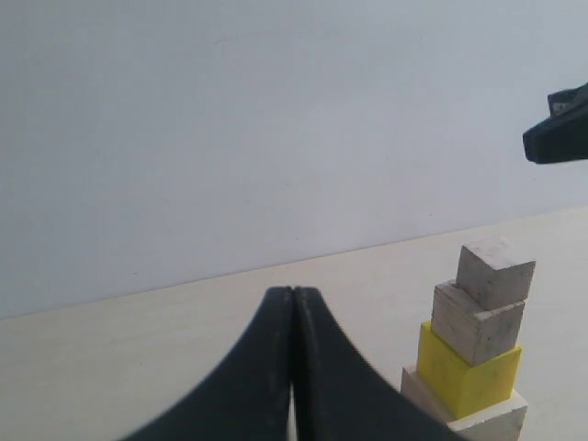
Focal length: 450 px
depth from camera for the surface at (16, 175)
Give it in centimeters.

About 57.6 cm

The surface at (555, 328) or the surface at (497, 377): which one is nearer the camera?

The surface at (497, 377)

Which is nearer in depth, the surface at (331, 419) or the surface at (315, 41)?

The surface at (331, 419)

